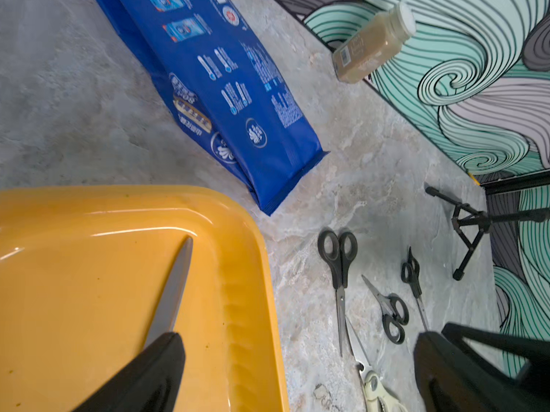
Operator check: the scissors @ (338, 259) left or right of TCP? -> right
What advance is still needed to bring the fingertips level with the scissors @ (338, 259)? -> 178 millimeters
